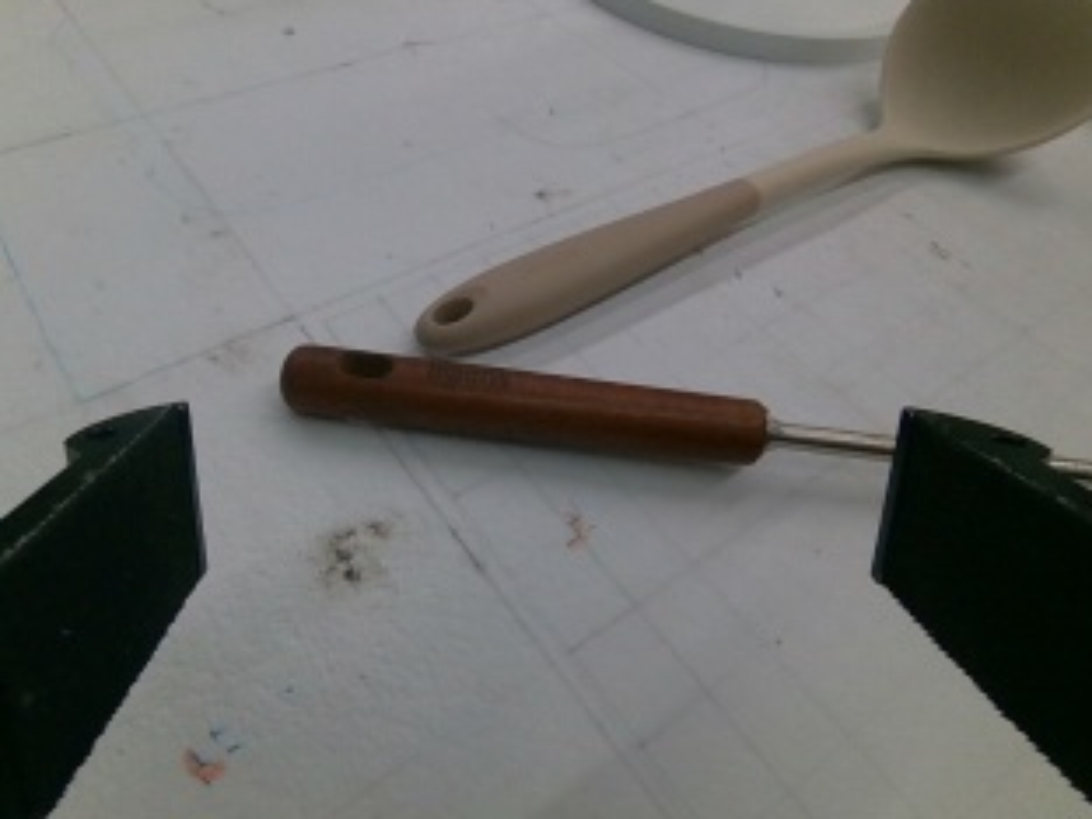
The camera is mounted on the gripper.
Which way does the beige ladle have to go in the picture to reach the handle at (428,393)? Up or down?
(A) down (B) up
(A) down
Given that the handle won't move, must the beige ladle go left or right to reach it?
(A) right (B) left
(B) left
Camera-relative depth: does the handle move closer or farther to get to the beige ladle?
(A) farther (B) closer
(A) farther
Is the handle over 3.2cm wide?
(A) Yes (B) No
(B) No
